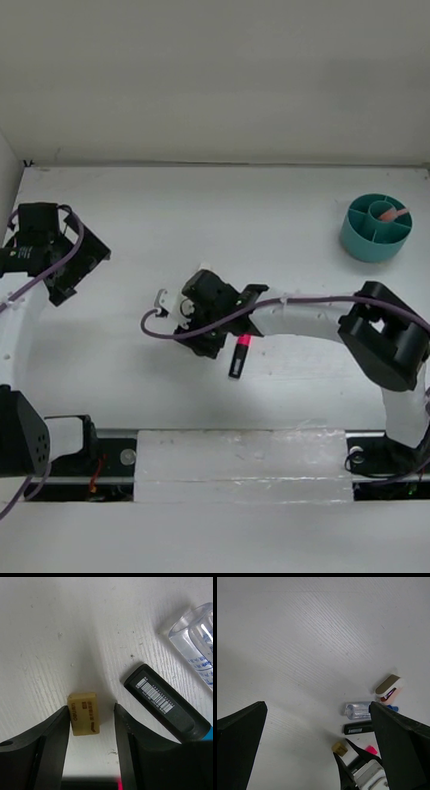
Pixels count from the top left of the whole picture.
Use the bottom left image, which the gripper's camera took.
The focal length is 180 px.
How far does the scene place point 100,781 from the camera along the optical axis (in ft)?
0.557

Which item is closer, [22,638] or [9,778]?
[9,778]

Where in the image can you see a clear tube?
(209, 648)

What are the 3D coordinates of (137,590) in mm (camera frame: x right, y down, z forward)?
(21, -64, 125)

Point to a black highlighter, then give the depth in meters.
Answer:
[166,703], 0.135 meters

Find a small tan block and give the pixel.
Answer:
(84,714)

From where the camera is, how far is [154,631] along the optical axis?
5.23 inches

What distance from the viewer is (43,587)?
0.405ft

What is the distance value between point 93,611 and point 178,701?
0.091 metres

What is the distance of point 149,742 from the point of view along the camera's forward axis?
7.4cm

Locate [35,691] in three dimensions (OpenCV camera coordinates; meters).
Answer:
(-0.058, 0.006, 0.145)

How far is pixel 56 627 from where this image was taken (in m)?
0.131

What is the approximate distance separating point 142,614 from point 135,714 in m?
0.078

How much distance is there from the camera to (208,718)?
0.153 metres

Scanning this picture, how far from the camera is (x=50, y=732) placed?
88 mm

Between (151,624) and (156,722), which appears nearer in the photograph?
(151,624)

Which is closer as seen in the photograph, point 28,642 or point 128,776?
point 128,776

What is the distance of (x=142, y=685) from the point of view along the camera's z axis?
132 millimetres

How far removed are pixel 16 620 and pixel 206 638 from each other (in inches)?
5.04

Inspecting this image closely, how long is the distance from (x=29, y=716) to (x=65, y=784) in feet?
0.239
